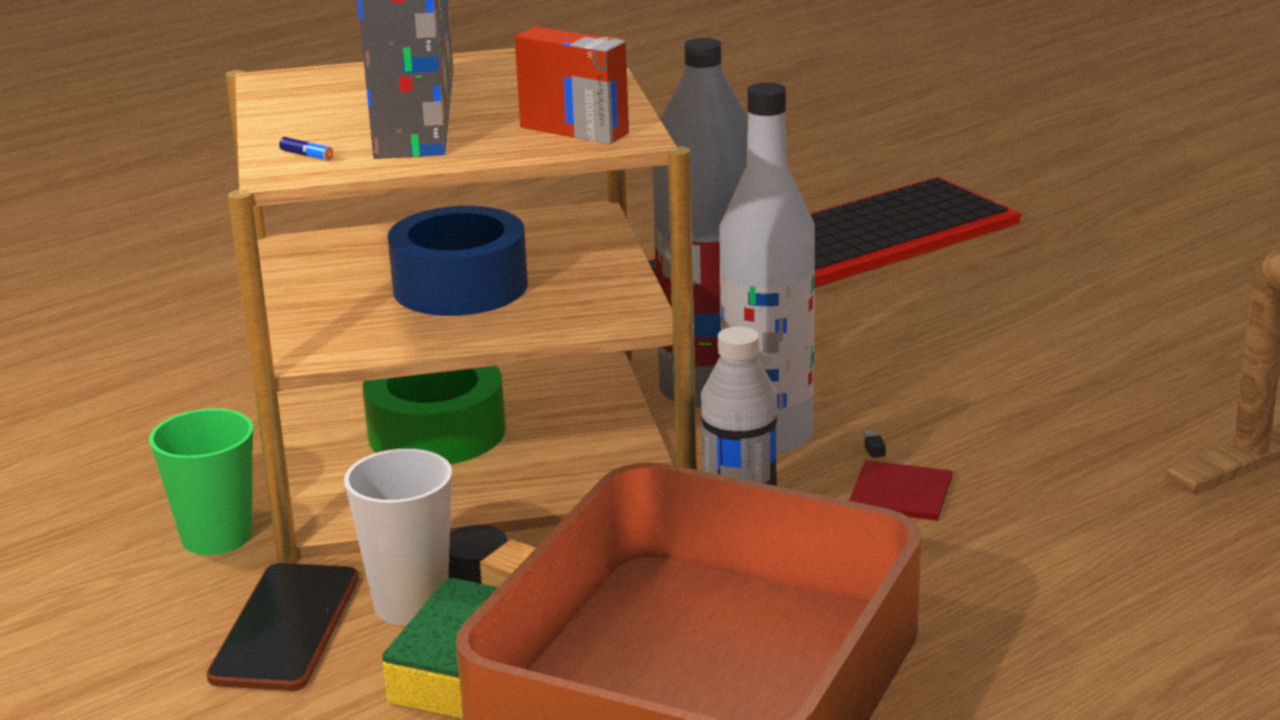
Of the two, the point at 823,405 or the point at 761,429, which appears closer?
the point at 761,429

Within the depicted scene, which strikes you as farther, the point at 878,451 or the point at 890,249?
the point at 890,249

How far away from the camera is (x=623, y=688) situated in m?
1.332

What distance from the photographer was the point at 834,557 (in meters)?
1.410

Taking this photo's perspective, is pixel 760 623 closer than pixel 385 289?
Yes

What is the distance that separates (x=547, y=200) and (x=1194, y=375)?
740mm

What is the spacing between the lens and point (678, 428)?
1507mm

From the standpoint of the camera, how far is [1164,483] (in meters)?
1.558

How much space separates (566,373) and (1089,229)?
61.1 centimetres

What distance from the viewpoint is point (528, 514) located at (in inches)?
60.10

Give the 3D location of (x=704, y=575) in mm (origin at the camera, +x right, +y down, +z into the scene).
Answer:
(48, 159, 1454)

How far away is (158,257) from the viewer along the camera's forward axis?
2.029m

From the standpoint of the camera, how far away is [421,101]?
1398mm

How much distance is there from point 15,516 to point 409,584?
14.91 inches

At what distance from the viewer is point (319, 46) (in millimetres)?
2658

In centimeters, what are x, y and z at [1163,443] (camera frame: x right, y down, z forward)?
(42.9, 6.8, 161.5)

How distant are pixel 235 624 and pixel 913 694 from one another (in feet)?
1.579
